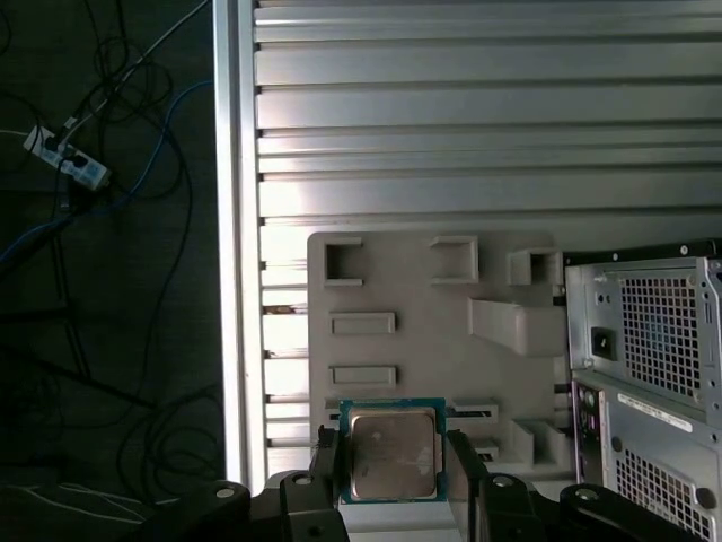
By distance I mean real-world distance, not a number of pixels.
The estimated distance from the spot at <693, 498> to the spot at <262, 504> is 27 cm.
In this photo, of the cpu seen at <389, 465> and the grey fixture tray seen at <429, 298>, the one closer to the camera is the cpu.
Of the open computer case seen at <660, 340> and the slatted table seen at <451, 113>, the one sitting further away is the slatted table.
The direct distance between the open computer case seen at <660, 340> and the slatted table seen at <451, 113> works out to 25 cm.
Between the cpu seen at <389, 465> and the grey fixture tray seen at <429, 298>, the distance is 25 cm.
